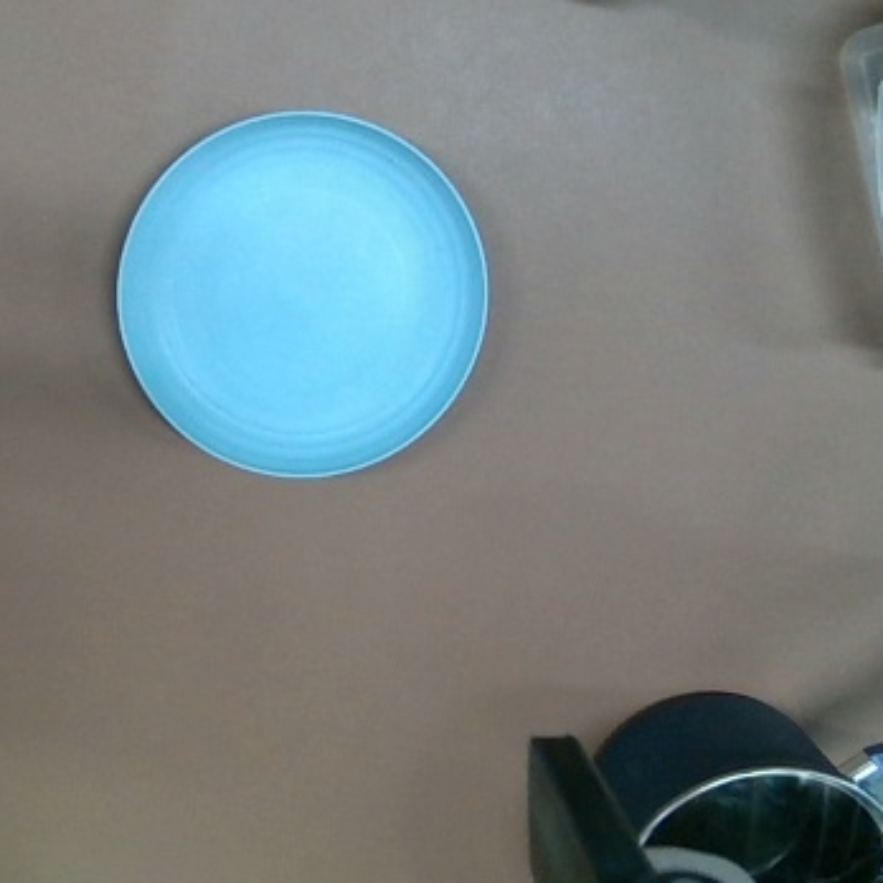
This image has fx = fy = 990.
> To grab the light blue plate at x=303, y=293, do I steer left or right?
right
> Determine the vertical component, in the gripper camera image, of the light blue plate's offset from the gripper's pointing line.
up by 7.1 cm
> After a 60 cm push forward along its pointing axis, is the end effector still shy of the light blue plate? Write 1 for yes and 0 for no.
0
